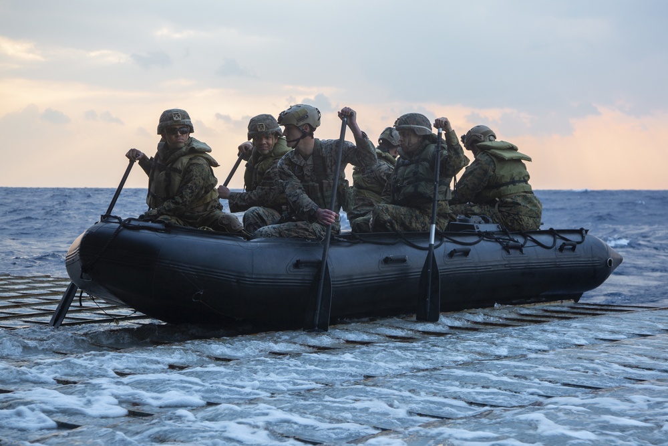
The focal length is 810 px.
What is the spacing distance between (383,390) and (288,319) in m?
2.35

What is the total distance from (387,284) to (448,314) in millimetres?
984

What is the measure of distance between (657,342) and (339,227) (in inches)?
113

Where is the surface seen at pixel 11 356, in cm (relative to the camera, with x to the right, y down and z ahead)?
(-220, 91, 552)

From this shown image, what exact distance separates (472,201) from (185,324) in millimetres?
3935

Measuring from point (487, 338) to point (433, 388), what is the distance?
1.97m

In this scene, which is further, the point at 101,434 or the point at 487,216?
the point at 487,216

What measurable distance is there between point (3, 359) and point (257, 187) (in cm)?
370

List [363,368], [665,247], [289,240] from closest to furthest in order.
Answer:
[363,368] < [289,240] < [665,247]

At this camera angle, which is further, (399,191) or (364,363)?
(399,191)

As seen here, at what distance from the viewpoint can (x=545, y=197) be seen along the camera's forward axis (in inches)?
2847

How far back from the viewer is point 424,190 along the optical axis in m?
7.81

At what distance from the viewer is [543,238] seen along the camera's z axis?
8.91 metres

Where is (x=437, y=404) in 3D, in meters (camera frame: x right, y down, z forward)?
(0.54, 0.94, 4.19)

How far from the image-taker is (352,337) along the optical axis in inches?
251

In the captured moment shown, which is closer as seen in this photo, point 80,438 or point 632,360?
point 80,438

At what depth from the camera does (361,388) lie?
454 centimetres

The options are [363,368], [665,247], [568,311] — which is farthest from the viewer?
[665,247]

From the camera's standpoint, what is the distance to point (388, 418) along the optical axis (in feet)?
12.8

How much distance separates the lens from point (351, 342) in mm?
6195

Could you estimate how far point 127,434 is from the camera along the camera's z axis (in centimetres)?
357

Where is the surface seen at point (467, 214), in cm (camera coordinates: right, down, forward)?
(148, -10, 902)

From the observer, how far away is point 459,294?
7816 mm
